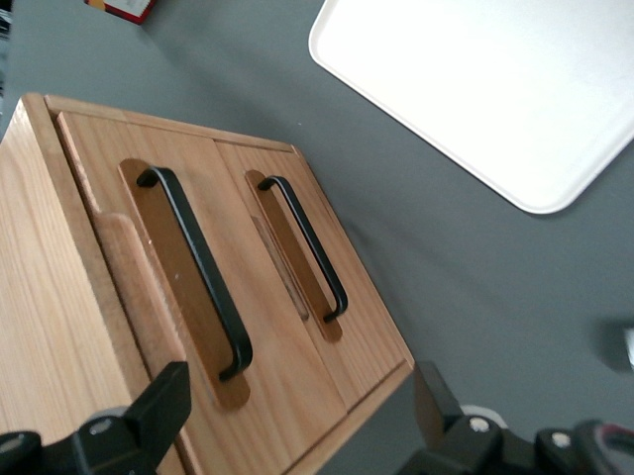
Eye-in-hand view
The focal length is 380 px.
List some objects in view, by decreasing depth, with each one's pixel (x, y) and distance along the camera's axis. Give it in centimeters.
- white tray: [534, 99]; 37.9 cm
- wooden cabinet: [102, 287]; 23.5 cm

